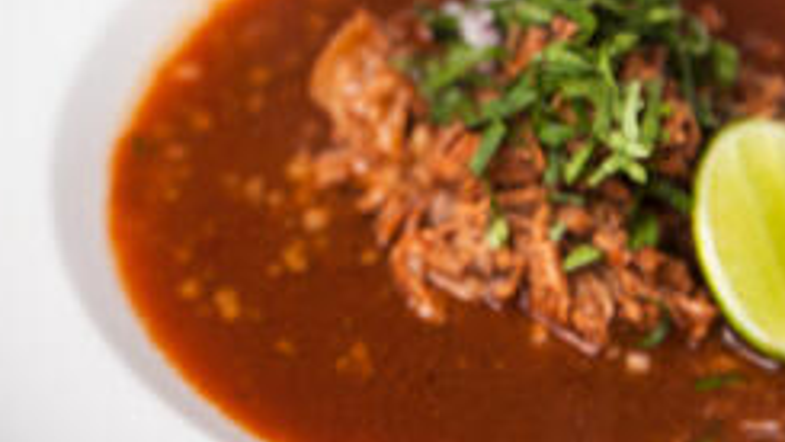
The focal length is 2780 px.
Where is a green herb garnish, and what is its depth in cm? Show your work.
Location: (578, 75)
Endpoints: (424, 8), (712, 129)
Apparent span = sqrt((712 - 424)**2 + (129 - 8)**2) = 312 px
True span ~ 5.9 cm
Distance from the camera = focal length * true span / apparent span = 2780 * 5.9 / 312 = 52.6 cm
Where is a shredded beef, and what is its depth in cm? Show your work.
Location: (466, 206)
Endpoints: (312, 91), (696, 341)
Apparent span = sqrt((696 - 312)**2 + (341 - 91)**2) = 458 px
True span ~ 8.5 cm
Distance from the camera = focal length * true span / apparent span = 2780 * 8.5 / 458 = 51.6 cm
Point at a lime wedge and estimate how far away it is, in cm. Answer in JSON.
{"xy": [780, 241], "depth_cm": 50.4}
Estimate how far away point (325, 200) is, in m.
0.532
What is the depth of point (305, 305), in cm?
50.6
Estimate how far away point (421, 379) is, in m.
0.491
